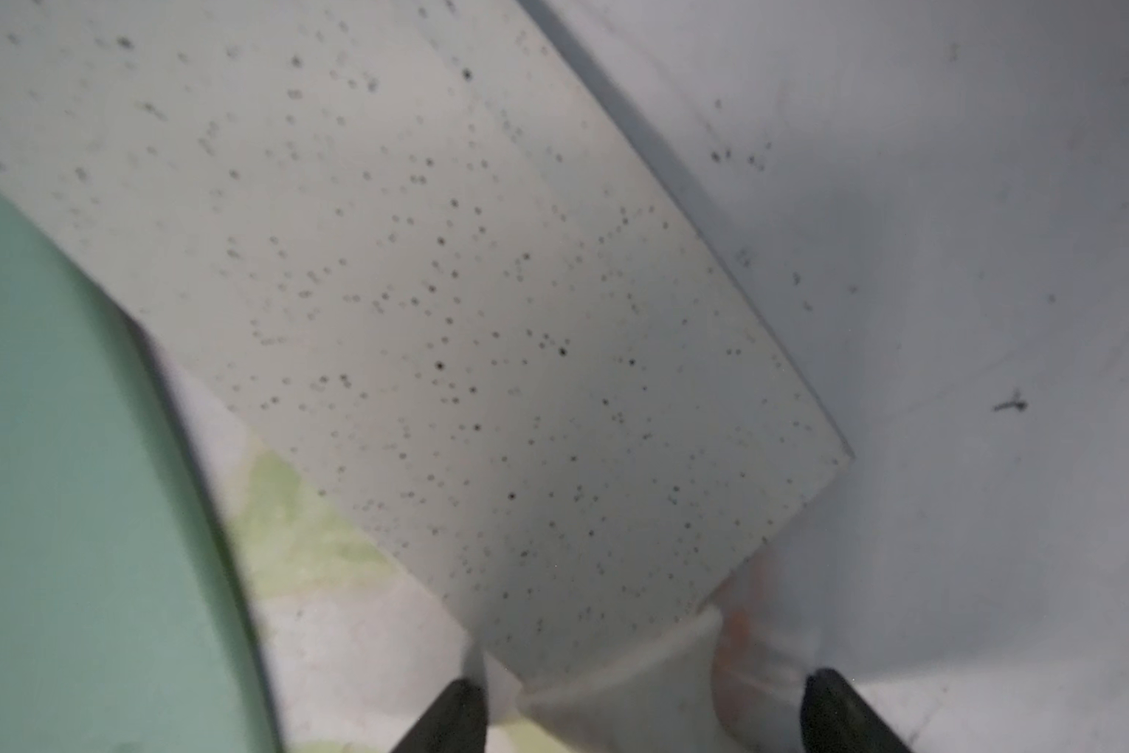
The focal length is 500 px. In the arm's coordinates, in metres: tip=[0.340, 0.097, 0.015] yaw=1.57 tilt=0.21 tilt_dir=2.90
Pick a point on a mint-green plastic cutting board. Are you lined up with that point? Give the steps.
Mint-green plastic cutting board: pixel (95, 714)
Spot straight below the gripper: (651, 689)
Offset right in the picture ≈ -0.101 m
Offset up in the picture ≈ -0.001 m
Picture right, in the arm's axes = (cos(yaw), sin(yaw)) = (cos(1.57), sin(1.57)) = (0.001, 1.000)
Picture up, in the arm's axes = (-sin(yaw), cos(yaw)) = (-1.000, 0.001)
Move = offset right × picture right + offset up × picture up = -0.101 × (0.001, 1.000) + (-0.001) × (-1.000, 0.001) = (0.001, -0.101) m
Target = tip + move = (0.340, 0.097) + (0.001, -0.101) = (0.341, -0.004) m
Distance to move = √(0.001² + (-0.101)²) = 0.101 m
Lined up (within 0.02 m)? 0.101 ≥ 0.02, so no
